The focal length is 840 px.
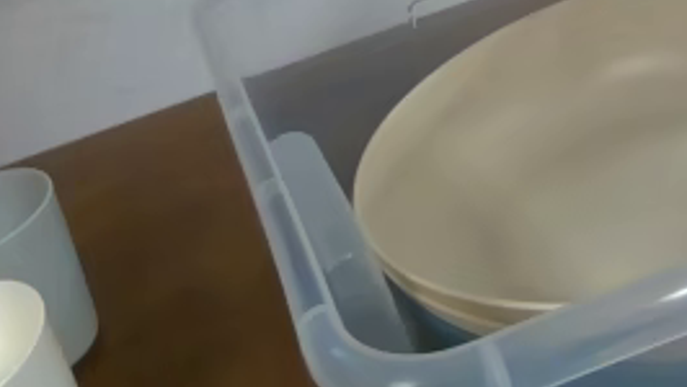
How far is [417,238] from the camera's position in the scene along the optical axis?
0.333 meters

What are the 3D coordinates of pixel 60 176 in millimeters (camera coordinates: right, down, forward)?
(-196, -12, 569)

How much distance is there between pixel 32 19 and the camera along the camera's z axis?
0.560 meters

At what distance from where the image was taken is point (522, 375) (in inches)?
5.87

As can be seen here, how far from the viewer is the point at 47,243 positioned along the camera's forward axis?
363 mm

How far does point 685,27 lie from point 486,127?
0.307 feet

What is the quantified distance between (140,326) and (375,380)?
28.4 centimetres

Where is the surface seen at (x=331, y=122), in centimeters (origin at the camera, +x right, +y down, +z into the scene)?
(-0.7, -3.5, 41.3)

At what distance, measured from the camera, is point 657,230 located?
1.079 ft

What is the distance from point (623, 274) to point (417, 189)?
0.285 feet

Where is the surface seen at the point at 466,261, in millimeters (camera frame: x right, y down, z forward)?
(47, 26, 335)

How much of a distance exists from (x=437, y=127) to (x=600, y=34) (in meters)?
0.085

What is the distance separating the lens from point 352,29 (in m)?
0.393

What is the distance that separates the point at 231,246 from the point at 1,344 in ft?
0.504

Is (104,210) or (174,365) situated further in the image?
(104,210)

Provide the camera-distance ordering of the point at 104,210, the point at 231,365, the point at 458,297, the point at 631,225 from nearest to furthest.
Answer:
the point at 458,297 → the point at 631,225 → the point at 231,365 → the point at 104,210

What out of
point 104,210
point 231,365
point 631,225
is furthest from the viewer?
point 104,210

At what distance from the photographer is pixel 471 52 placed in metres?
0.384

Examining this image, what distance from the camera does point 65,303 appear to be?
1.251 ft

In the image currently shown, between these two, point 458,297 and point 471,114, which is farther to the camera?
point 471,114

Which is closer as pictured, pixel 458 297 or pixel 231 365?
pixel 458 297

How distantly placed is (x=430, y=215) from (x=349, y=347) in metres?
0.196

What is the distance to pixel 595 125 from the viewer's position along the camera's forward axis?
1.231ft
